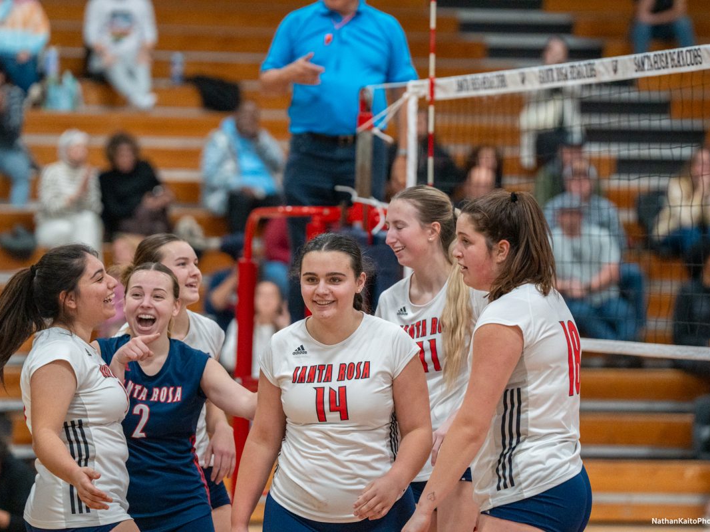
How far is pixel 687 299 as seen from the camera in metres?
16.0

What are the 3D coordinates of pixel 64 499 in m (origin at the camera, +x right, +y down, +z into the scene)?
(-0.99, 0.80, 6.99)

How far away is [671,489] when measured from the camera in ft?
51.8

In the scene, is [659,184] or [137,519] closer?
[137,519]

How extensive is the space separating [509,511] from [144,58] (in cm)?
1687

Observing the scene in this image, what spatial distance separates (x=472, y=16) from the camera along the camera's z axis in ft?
85.8

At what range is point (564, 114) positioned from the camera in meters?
20.4

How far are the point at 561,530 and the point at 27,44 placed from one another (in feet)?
53.4

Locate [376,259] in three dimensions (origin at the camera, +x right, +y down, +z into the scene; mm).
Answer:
(111, -32, 10422)

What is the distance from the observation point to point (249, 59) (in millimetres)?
24795

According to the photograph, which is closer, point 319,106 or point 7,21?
point 319,106

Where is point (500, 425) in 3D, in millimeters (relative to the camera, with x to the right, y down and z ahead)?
(475, 522, 6692)

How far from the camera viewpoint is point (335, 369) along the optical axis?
6.96 metres

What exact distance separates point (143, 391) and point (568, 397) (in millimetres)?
1811

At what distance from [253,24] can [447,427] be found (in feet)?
59.9

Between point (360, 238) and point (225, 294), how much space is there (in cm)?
668

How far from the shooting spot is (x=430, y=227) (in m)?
8.42

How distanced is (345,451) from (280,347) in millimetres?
465

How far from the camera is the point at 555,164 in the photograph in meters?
18.6

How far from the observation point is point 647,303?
17722 millimetres

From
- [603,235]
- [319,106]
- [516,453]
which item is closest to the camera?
[516,453]

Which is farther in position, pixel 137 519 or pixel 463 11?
pixel 463 11

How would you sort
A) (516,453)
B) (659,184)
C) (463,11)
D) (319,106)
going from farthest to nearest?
(463,11)
(659,184)
(319,106)
(516,453)
